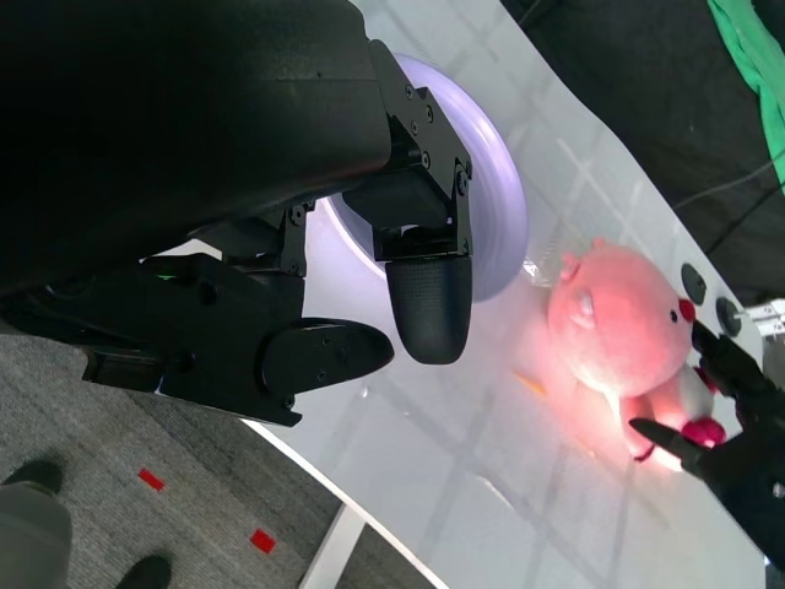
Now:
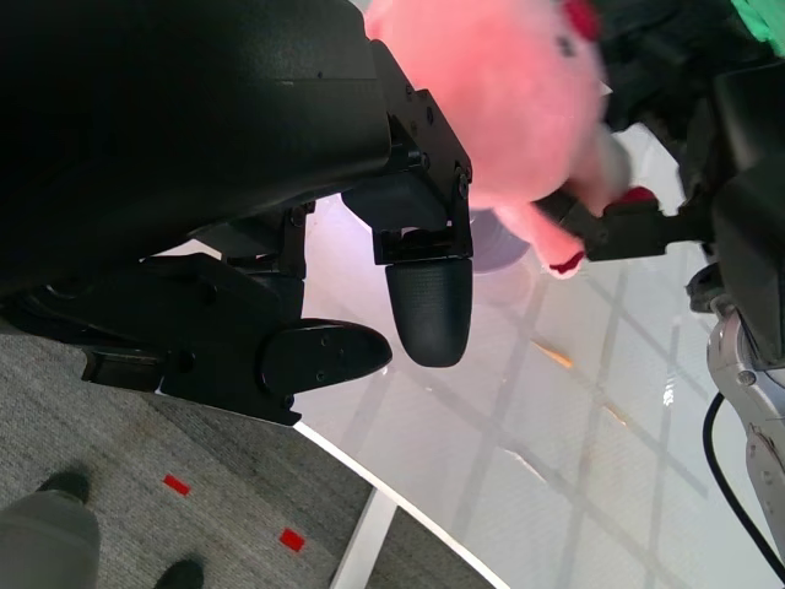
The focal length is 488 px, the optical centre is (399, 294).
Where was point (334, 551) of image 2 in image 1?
[304, 555]
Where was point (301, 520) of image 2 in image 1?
[273, 522]
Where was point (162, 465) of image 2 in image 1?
[138, 459]
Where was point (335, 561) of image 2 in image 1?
[304, 565]
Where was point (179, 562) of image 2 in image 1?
[148, 557]
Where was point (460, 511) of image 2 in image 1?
[427, 533]
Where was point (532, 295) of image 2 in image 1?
[514, 325]
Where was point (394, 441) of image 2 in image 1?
[369, 462]
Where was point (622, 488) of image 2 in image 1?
[586, 518]
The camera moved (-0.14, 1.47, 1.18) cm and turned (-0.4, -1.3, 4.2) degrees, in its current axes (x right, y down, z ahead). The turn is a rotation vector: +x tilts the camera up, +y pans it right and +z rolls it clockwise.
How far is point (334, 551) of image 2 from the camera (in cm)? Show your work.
Same point in image 1: (304, 555)
Lens distortion: small
Corrected for the turn = (304, 555) rotated by (0.4, 1.3, -4.2) degrees = (335, 555)
Parallax in y = 555 - 551 = 4 px, too small to triangulate
Depth ≈ 92.4 cm
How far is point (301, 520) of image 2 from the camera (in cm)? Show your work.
Same point in image 1: (273, 522)
Lens distortion: small
Corrected for the turn = (273, 522) rotated by (0.4, 1.3, -4.2) degrees = (302, 525)
Parallax in y = 525 - 520 = 5 px, too small to triangulate
Depth ≈ 90.6 cm
